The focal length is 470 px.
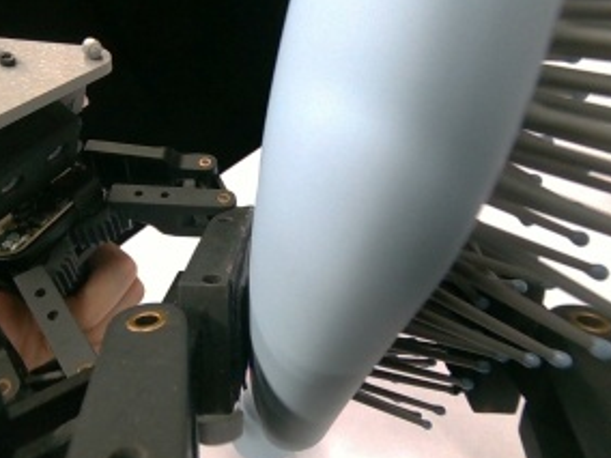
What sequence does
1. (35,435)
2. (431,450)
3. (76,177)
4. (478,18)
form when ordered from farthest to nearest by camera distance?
(431,450) → (76,177) → (35,435) → (478,18)

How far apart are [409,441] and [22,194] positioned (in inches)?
7.17

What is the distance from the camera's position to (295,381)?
0.07 meters

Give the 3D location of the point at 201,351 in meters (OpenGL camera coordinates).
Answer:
(-0.017, -0.020, -0.077)

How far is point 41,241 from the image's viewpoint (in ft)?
0.53

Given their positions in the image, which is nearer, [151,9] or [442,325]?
[442,325]

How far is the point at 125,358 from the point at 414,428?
175 millimetres

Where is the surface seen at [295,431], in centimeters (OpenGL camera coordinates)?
(-0.2, -3.7, -8.6)

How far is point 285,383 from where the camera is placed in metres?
0.07

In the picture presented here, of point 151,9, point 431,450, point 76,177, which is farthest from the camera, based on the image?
point 151,9

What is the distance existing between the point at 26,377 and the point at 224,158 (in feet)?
3.43

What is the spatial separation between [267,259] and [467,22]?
3.7 cm

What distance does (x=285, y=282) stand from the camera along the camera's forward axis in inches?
2.44

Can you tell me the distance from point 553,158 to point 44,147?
0.16m

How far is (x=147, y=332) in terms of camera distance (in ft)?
0.22

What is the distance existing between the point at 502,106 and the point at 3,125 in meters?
0.14

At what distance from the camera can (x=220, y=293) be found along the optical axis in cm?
7.6

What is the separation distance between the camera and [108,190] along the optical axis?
0.634ft

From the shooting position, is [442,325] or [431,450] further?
[431,450]

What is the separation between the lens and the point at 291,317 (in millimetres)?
65

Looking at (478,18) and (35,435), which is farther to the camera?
(35,435)

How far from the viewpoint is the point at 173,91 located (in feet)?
3.40

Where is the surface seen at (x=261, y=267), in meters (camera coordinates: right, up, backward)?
(-0.006, -0.005, -0.065)
